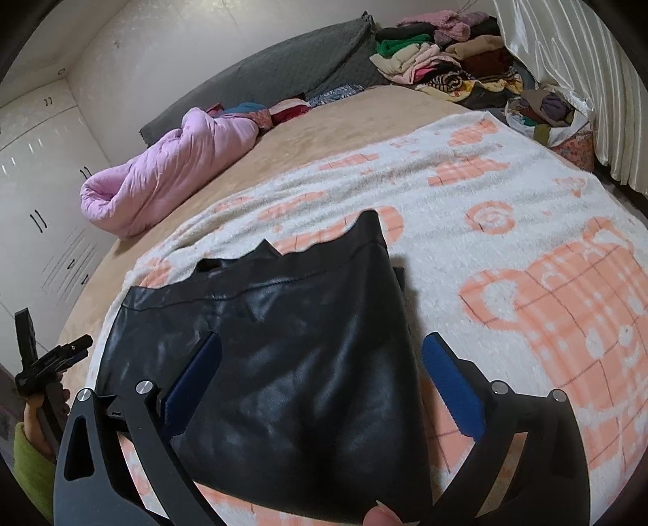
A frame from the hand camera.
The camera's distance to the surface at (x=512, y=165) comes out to 0.284 m.
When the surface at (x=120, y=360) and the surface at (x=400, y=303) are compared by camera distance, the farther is the surface at (x=120, y=360).
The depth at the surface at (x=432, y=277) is 0.226 m.
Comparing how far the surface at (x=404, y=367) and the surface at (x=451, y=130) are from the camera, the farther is the surface at (x=451, y=130).
